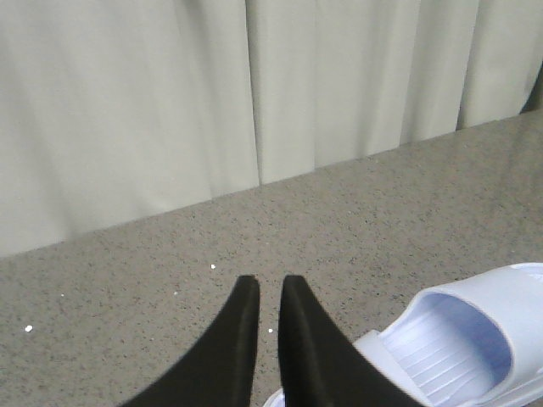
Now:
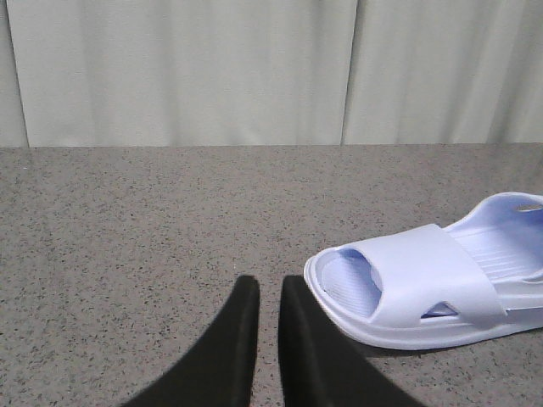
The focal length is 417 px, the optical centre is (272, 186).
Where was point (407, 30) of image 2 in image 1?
[308, 63]
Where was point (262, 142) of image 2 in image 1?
[174, 206]
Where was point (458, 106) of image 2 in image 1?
[369, 120]
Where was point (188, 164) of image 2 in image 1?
[93, 266]
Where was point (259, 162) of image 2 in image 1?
[175, 240]
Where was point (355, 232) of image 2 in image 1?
hidden
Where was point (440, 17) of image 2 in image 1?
[339, 40]
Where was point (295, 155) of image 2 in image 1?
[214, 217]
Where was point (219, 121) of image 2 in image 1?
[118, 199]
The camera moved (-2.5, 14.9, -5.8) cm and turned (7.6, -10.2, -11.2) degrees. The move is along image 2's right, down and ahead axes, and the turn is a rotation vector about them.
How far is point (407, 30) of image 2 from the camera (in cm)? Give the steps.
In image 1: (308, 63)
Lens distortion: small
Corrected for the turn = (308, 63) rotated by (-7.6, 10.2, 11.2) degrees = (401, 134)
Shift in y = 134 - 30 = 104 px
Pixels from centre = 134 - 186 = -52 px
Depth = (focal length × move down - pixels from centre × move ahead) / shift = (417 × 14.9 - (-52) × (-5.8)) / 104 = (6213.3 - 301.6) / 104 = 5911.7 / 104 = 56.8 cm
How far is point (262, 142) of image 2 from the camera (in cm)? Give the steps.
In image 1: (174, 206)
Lens distortion: small
Corrected for the turn = (174, 206) rotated by (-7.6, 10.2, 11.2) degrees = (242, 249)
Shift in y = 249 - 142 = 107 px
Pixels from centre = 249 - 186 = 63 px
Depth = (focal length × move down - pixels from centre × move ahead) / shift = (417 × 14.9 - 63 × (-5.8)) / 107 = (6213.3 - (-365.4)) / 107 = 6578.7 / 107 = 61.5 cm
